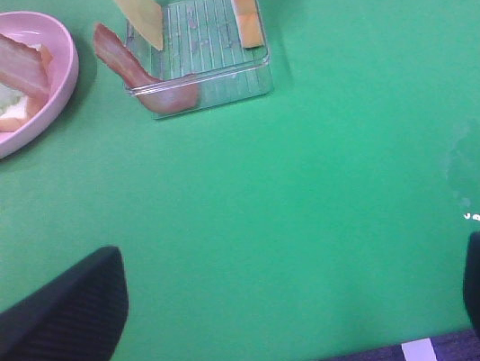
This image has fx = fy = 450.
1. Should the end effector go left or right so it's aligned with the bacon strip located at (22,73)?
left
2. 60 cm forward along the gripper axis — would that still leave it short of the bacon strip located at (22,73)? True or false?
false
